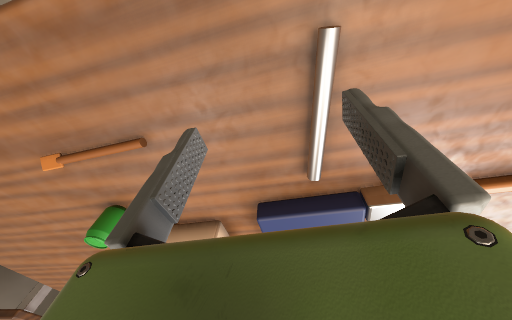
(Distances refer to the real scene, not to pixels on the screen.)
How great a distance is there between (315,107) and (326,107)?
0.59 inches

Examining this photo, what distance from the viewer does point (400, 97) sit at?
0.287 meters

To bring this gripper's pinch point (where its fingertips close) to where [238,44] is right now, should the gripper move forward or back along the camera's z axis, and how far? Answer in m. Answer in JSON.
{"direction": "forward", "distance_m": 0.114}

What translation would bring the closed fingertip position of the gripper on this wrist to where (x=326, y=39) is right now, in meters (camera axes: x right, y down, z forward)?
(0.074, -0.114, 0.084)

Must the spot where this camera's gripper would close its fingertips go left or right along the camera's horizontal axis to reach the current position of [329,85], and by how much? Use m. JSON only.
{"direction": "right", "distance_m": 0.090}

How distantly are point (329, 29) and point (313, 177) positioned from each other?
23.0 centimetres

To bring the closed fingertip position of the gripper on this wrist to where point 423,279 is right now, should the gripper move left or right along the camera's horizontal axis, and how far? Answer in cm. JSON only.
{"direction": "right", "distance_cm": 2.1}

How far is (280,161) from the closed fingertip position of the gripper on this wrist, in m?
0.236

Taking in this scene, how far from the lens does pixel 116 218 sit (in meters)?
0.465

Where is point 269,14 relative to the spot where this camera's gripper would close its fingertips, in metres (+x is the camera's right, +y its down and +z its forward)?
(0.008, -0.150, 0.092)

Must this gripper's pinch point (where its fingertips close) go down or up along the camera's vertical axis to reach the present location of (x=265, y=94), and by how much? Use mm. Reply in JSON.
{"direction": "up", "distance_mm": 73}

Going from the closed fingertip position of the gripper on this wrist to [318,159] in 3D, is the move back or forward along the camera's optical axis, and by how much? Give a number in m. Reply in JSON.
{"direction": "forward", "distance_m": 0.191}

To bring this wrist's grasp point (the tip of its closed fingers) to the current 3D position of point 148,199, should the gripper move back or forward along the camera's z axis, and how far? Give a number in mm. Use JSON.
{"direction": "back", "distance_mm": 49}

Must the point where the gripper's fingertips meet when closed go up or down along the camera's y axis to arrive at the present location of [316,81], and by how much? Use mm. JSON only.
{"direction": "up", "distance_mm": 79}

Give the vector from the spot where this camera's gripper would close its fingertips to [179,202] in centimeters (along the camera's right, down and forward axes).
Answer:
(-5.2, 5.1, -3.2)

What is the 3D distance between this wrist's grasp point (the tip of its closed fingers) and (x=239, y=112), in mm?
184

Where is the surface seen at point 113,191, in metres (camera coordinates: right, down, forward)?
(-0.337, 0.075, 0.461)

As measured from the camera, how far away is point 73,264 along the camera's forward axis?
2.443ft

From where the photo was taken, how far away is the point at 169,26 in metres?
0.250
